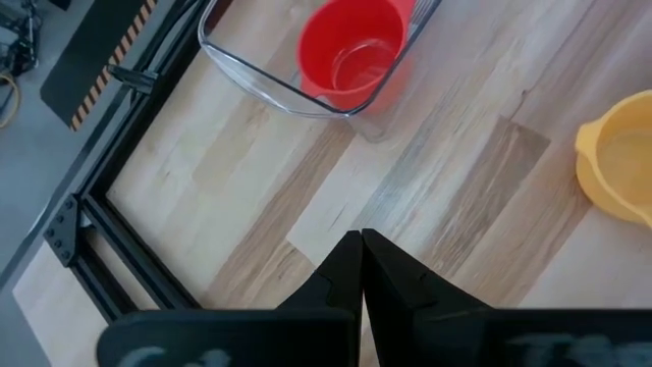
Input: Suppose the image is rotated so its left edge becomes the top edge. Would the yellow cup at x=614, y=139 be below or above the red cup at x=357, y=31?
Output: Below
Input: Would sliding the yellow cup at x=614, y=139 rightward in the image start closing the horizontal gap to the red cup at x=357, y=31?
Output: No
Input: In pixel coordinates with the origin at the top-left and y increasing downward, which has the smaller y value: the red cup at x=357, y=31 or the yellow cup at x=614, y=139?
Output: The red cup
